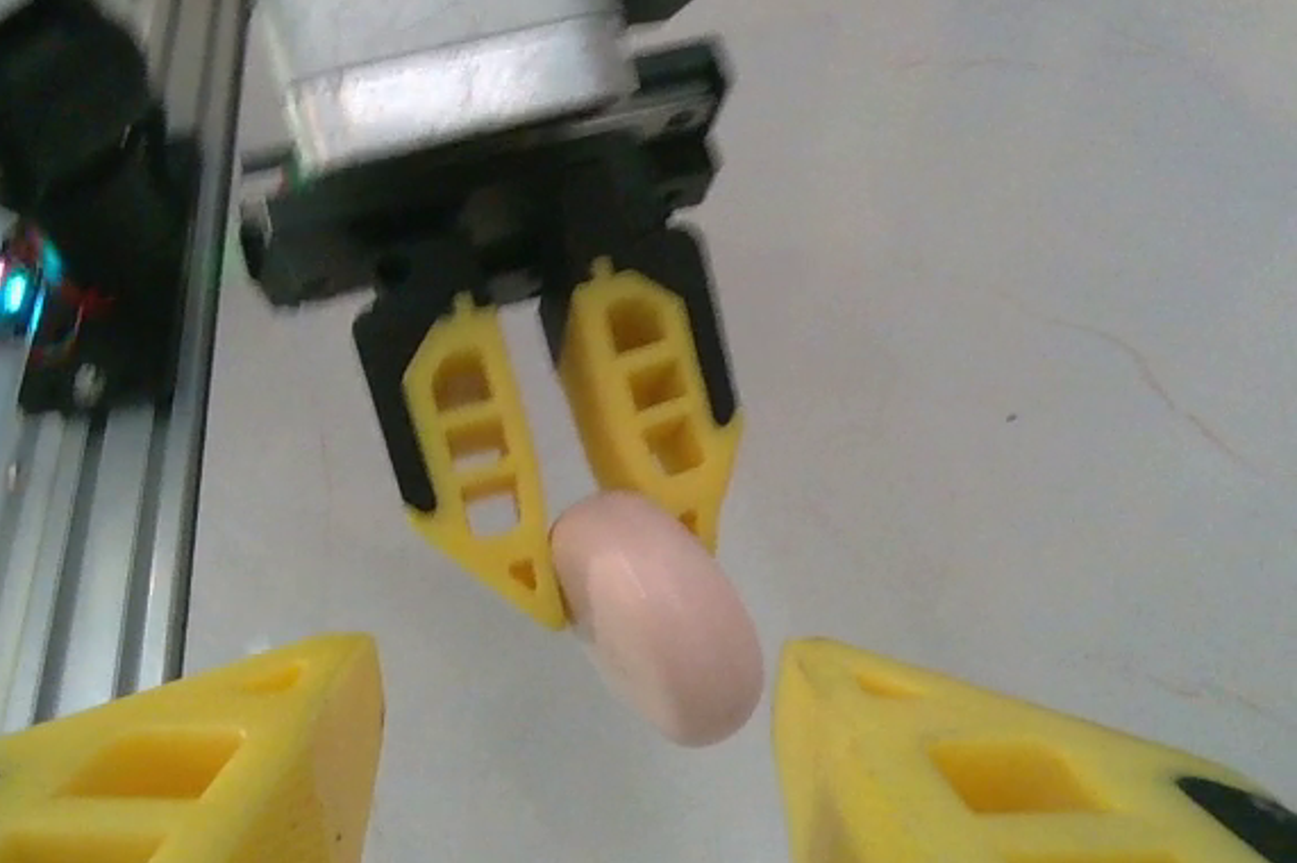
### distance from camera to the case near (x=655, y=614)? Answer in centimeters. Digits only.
14.3

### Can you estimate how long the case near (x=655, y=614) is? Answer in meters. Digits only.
0.046

